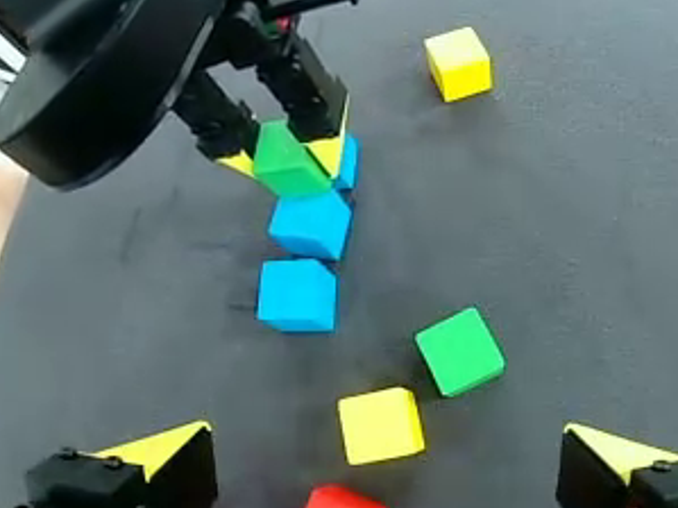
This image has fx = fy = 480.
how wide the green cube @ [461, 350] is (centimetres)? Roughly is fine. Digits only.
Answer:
3
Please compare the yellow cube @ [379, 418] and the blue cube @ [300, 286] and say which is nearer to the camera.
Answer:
yellow cube
